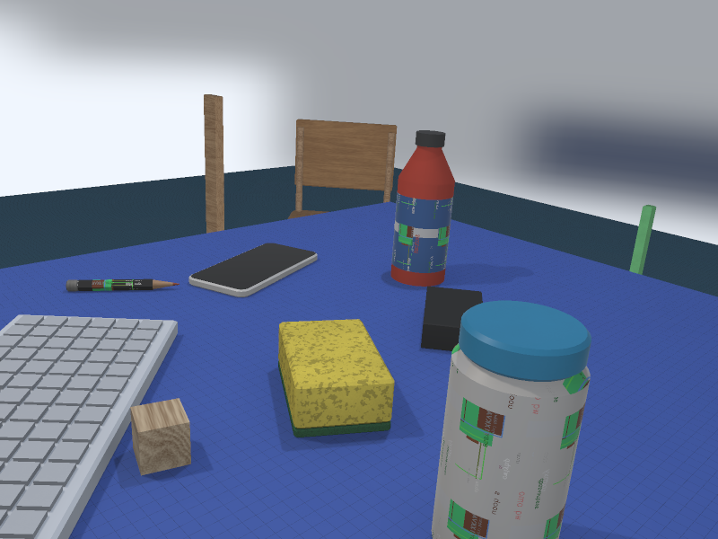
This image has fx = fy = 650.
Prompt: Pick the nearer of the bottle near 423,214 and the point at 302,394.
Response: The point at 302,394.

Prompt: In three-dimensional space, how far apart are the box near 445,315 and the phone near 253,269?
Response: 22.7 cm.

Prompt: In this picture, how far from the camera is the phone near 253,269?
Response: 68.6 cm.

Prompt: How far is the jar near 511,422 from me, looking through this camera?
Response: 27.7 cm.

